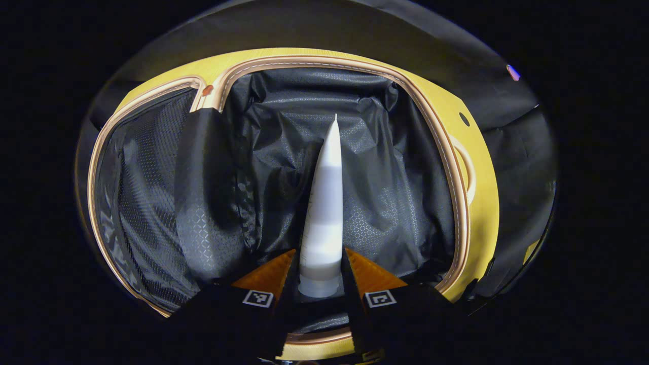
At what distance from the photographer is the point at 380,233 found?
15.6 centimetres

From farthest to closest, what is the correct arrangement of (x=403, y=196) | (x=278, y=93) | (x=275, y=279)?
(x=403, y=196) → (x=278, y=93) → (x=275, y=279)

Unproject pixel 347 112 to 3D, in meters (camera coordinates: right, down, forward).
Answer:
(0.030, -0.102, 0.180)

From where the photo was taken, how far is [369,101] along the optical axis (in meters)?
0.19

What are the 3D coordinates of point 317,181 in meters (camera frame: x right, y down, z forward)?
(-0.005, -0.003, 0.129)

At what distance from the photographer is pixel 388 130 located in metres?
0.19

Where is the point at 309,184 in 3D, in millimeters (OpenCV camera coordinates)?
(-13, 0, 146)

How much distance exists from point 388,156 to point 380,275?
149mm

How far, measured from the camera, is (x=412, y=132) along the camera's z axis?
16.5 centimetres

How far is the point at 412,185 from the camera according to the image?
173 mm

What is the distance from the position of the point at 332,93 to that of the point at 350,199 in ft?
0.48

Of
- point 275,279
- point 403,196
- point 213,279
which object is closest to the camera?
point 213,279

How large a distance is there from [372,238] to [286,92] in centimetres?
20.5

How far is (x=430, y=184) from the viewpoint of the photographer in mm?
153

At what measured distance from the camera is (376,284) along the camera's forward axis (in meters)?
0.08

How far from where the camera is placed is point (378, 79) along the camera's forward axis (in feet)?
0.51

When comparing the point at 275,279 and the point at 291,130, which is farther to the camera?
the point at 291,130

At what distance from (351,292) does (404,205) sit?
134 millimetres

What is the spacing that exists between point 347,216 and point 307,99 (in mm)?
156

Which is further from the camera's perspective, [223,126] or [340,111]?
[340,111]

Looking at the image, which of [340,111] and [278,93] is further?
[340,111]

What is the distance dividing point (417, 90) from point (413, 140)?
2.93 inches

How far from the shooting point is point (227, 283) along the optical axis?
0.211ft
